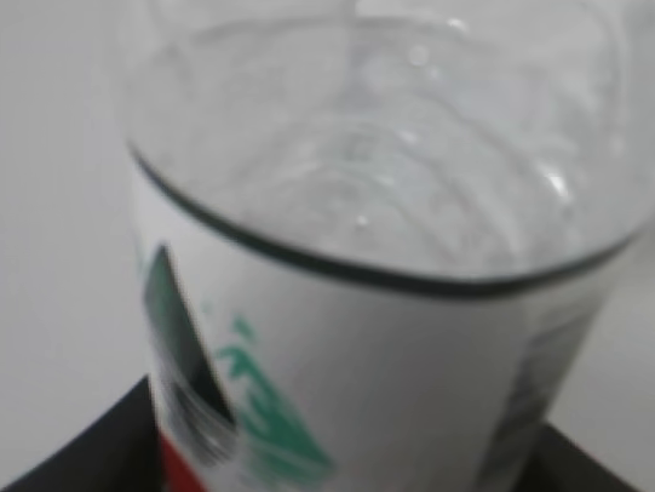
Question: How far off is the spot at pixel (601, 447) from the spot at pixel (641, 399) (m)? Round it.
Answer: 0.02 m

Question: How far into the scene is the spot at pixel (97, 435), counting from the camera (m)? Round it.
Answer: 0.09 m

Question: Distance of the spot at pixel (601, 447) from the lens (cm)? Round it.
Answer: 19 cm

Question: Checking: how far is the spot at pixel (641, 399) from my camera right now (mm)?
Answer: 184 mm

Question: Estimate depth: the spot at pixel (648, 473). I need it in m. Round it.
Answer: 0.18 m

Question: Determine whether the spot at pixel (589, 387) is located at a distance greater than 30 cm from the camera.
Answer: nope

